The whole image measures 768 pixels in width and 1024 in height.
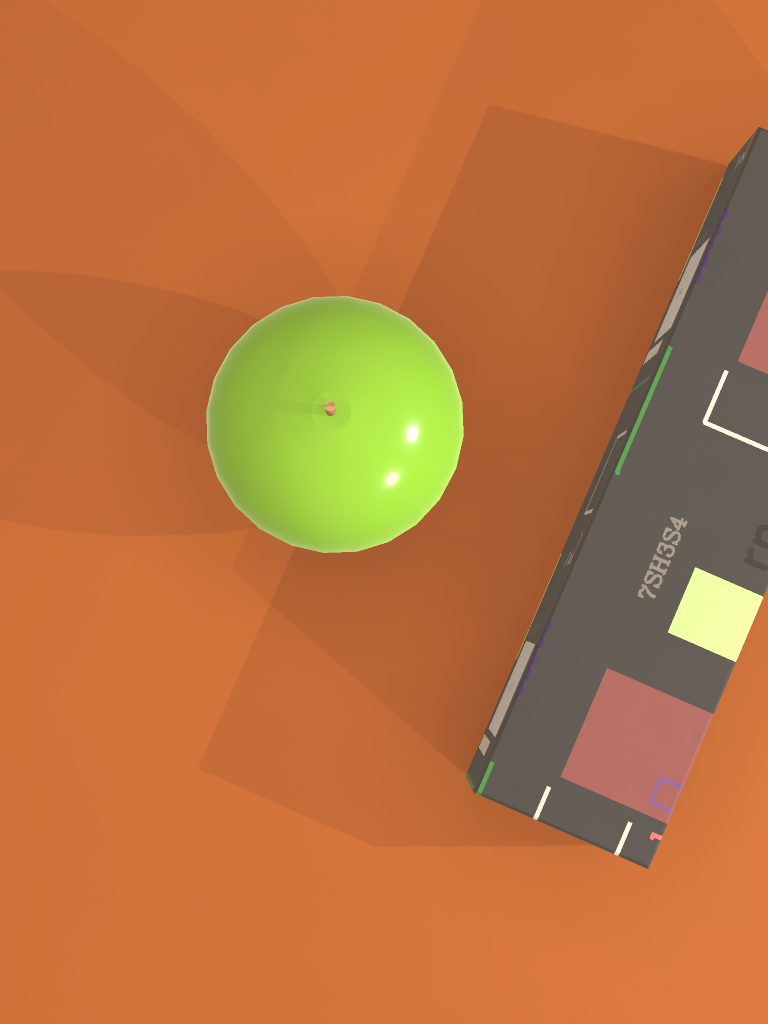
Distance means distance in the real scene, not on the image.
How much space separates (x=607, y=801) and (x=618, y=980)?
6.6 cm

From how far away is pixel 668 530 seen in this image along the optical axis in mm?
384

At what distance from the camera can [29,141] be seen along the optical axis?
16.77 inches

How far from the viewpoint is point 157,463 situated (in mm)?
421

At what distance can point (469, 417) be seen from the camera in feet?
1.385

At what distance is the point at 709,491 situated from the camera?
38.5 cm

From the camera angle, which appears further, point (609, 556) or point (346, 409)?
point (609, 556)

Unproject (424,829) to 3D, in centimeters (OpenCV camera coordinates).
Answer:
(1.1, 8.9, 41.6)

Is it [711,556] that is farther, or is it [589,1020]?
[589,1020]

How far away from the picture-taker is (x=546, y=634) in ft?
1.256

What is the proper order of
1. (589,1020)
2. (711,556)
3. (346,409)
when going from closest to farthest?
(346,409) < (711,556) < (589,1020)

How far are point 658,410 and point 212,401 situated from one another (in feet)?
0.379

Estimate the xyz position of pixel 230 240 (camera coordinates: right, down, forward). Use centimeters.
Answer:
(-4.4, -7.8, 42.5)

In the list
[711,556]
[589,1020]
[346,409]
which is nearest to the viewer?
[346,409]

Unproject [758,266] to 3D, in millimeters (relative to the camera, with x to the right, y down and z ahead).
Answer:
(98, -64, 388)

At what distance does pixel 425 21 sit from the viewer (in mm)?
428

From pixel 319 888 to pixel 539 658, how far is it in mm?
95

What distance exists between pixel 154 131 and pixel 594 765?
0.712 feet

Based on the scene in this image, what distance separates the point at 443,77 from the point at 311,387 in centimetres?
12.1

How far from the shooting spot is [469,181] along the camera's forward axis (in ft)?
1.396

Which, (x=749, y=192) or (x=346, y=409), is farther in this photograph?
(x=749, y=192)

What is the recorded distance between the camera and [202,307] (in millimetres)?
424

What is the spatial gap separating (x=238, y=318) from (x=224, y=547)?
66 millimetres
